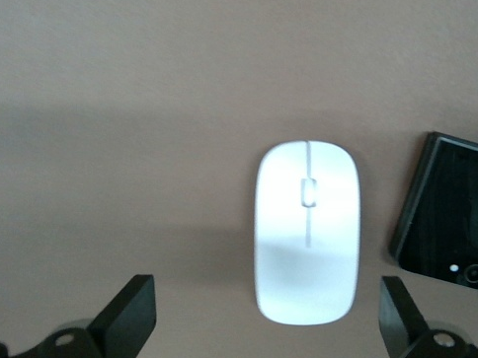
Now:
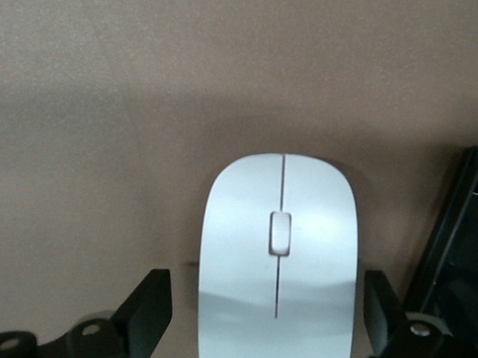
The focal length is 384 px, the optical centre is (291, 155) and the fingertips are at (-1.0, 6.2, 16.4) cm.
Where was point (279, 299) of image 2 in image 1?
[309, 235]
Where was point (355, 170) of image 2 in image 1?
[355, 151]
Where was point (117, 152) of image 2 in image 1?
[180, 145]
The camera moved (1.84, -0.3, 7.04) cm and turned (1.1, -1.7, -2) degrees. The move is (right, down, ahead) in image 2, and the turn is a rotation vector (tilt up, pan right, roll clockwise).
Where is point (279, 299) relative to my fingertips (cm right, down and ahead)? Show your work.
Match in image 1: (309, 235)
Lens distortion: small
Corrected for the turn = (309, 235) rotated by (-1.1, 1.7, 2) degrees = (318, 244)
Shift in y = 244 − 299 = -55 px
Pixels from centre = 244 − 155 = 89 px
Depth = (focal length × move down − pixels from centre × move ahead) / shift = (384 × (-0.3) − 89 × 7.04) / (-55) = (-115.2 − 626.56) / (-55) = -741.76 / (-55) = 13.5 cm
Right of the camera = (x − centre x) × depth / focal length = (279 − 291) × 13.5 / 384 = -0.4 cm
Down from the camera = (y − centre y) × depth / focal length = (299 − 155) × 13.5 / 384 = 5.1 cm
Offset = (right, down, depth) − fingertips = (-0.4, 5.1, 13.5) − (-1.0, 6.2, 16.4) = (0.6, -1.1, -2.9) cm
Would the fingertips close on that exact spot? maybe
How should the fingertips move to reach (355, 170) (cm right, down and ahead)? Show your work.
Match in image 1: (355, 151)
Lens distortion: small
Corrected for the turn = (355, 151) rotated by (-1.1, 1.7, 2) degrees = (367, 161)
Shift in x = 367 − 355 = 12 px
Pixels from centre = 367 − 291 = 76 px
Depth = (focal length × move right − pixels from centre × move ahead) / shift = (384 × 1.84 − 76 × 7.04) / 12 = (706.56 − 535.04) / 12 = 171.52 / 12 = 14.3 cm
Right of the camera = (x − centre x) × depth / focal length = (355 − 291) × 14.3 / 384 = 2.4 cm
Down from the camera = (y − centre y) × depth / focal length = (170 − 155) × 14.3 / 384 = 0.6 cm
Offset = (right, down, depth) − fingertips = (2.4, 0.6, 14.3) − (-1.0, 6.2, 16.4) = (3.4, -5.6, -2.1) cm
Would the fingertips close on that exact spot? no
